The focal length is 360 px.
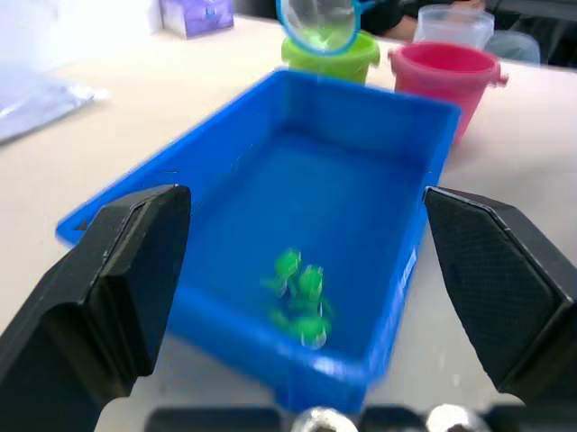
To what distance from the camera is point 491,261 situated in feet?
0.227

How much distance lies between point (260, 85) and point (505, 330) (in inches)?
13.33

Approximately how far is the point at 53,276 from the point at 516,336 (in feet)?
0.266

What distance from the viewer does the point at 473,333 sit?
2.98 inches

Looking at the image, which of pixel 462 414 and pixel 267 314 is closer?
pixel 462 414

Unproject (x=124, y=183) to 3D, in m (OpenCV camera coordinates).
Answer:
(-0.109, -0.021, 0.237)

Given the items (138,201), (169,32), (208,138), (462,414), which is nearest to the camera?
(462,414)

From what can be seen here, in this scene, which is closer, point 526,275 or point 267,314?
point 526,275

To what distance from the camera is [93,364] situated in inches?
2.38

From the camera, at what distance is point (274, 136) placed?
405mm

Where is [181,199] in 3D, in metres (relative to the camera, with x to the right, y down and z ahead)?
(-0.026, -0.004, 0.088)

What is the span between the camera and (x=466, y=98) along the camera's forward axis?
0.370m

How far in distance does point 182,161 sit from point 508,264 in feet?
0.826

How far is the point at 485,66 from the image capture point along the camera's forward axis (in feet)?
1.264

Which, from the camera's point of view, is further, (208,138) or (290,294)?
(208,138)

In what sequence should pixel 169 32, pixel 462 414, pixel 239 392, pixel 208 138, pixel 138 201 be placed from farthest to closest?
1. pixel 169 32
2. pixel 208 138
3. pixel 239 392
4. pixel 138 201
5. pixel 462 414

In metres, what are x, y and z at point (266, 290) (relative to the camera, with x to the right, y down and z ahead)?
(-0.014, 0.050, 0.237)

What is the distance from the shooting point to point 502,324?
0.219 ft

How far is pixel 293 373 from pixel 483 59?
1.301 ft

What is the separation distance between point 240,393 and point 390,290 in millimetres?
102

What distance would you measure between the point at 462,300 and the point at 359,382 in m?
0.082

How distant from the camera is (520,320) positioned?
0.205 ft

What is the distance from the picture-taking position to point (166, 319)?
3.00 inches
